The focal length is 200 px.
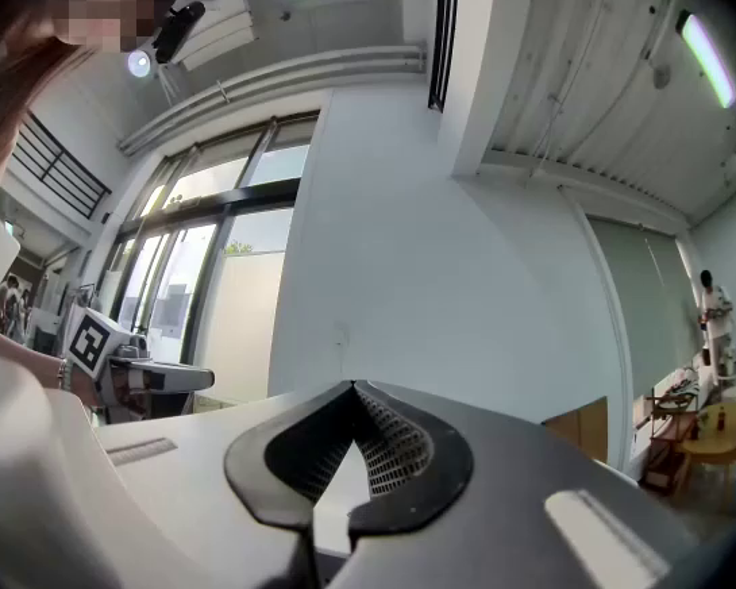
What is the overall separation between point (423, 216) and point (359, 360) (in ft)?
3.20

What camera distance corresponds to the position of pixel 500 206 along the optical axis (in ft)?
4.21

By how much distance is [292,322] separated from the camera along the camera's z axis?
1104 mm

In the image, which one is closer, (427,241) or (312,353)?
(312,353)

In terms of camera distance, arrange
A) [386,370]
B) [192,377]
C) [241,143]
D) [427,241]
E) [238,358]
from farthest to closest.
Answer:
[241,143], [238,358], [427,241], [386,370], [192,377]

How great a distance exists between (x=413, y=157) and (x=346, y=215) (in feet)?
2.75

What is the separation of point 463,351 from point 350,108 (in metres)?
2.84

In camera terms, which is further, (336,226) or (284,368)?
(336,226)

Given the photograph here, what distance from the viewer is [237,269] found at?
1.67m

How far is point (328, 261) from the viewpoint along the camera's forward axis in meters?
1.22

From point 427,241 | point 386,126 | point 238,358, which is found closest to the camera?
point 427,241

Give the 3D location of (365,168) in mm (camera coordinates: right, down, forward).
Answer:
(-9, -1028, 1484)

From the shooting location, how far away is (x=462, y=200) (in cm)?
131.2

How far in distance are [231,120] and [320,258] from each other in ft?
13.97

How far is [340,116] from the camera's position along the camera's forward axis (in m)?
1.87

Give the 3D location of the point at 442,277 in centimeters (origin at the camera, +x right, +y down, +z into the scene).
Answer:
(42.5, -9.3, 113.4)

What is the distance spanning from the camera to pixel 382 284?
114.7cm

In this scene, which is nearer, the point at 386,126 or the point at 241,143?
the point at 386,126

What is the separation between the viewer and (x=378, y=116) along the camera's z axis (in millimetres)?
1807

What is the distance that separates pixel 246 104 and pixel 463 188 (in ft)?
13.89

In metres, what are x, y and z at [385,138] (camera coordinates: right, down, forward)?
(0.191, -1.474, 1.627)

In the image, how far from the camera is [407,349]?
1.02 m

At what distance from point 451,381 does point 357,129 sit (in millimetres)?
2340
